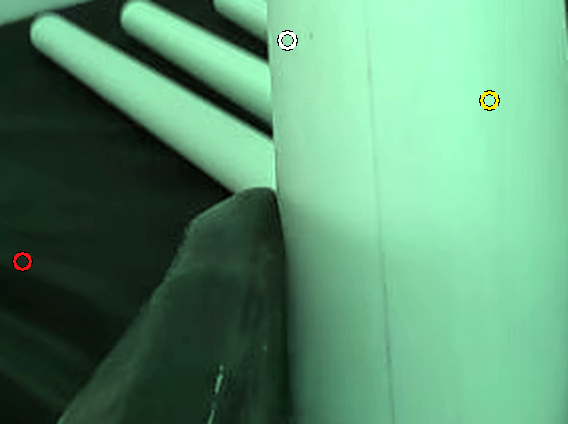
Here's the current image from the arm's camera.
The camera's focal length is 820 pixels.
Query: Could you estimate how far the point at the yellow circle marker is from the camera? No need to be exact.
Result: 8 cm.
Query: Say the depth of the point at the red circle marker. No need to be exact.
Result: 37 cm.
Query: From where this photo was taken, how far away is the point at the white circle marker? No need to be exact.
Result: 8 cm.
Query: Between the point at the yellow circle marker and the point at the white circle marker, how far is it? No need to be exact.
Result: 2 cm.
